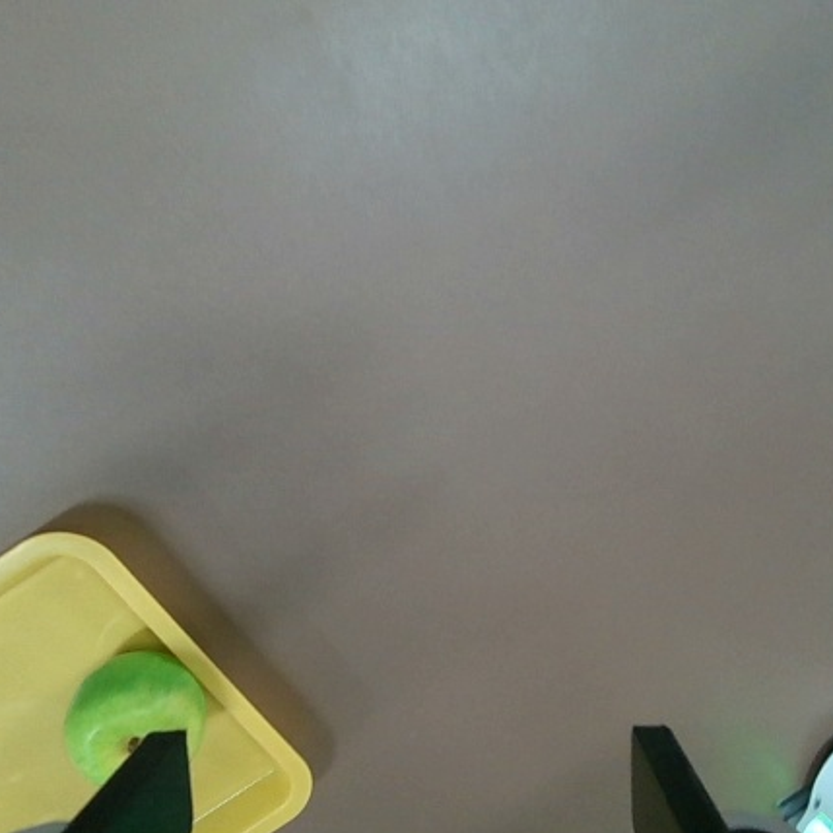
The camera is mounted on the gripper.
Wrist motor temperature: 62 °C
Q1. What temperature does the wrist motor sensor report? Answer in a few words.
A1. 62 °C

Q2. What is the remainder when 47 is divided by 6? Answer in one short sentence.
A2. The remainder is 5.

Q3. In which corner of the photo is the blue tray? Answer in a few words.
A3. Lower left, but it's yellow, not blue.

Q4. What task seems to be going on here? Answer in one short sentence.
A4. The gripper seems to be picking up or putting down an apple in a tray.

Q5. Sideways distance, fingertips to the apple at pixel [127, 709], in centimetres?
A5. Left 17.8 centimetres

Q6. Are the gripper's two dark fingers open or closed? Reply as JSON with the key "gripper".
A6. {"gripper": "open"}

